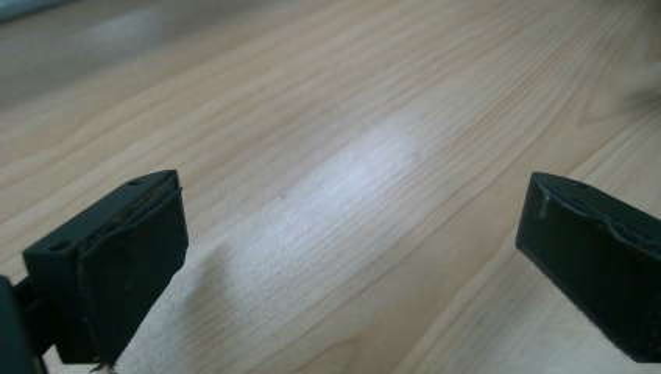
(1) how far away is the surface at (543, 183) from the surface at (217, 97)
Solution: 12.5 cm.
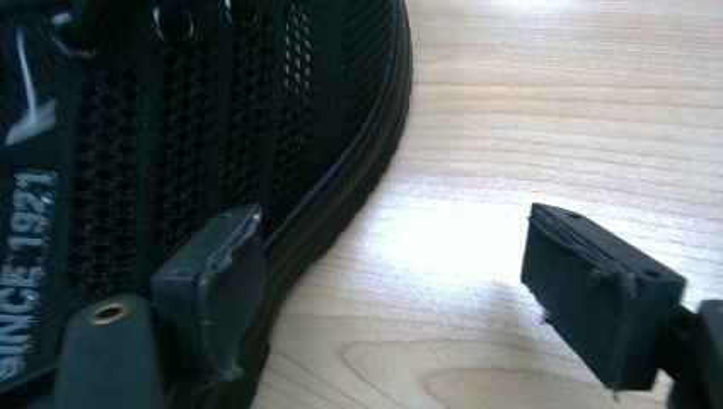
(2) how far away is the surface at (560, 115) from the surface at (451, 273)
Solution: 8.0 cm.
